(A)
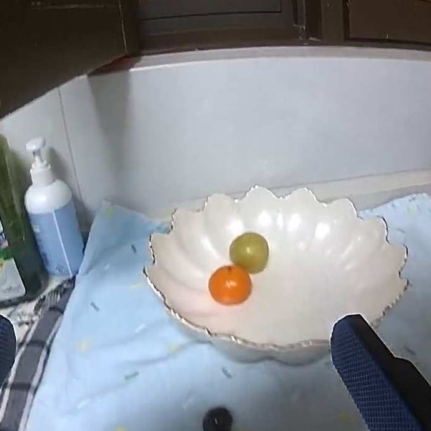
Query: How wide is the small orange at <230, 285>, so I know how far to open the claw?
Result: About 4.8cm across.
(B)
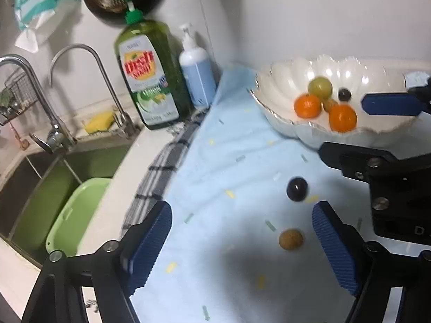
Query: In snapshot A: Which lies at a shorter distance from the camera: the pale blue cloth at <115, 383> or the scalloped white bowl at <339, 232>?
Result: Pretty sure it's the pale blue cloth.
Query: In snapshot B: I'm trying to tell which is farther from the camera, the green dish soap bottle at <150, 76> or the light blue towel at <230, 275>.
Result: Looks like the green dish soap bottle.
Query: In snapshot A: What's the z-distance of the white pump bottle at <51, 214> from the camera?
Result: I'd estimate 43.6cm.
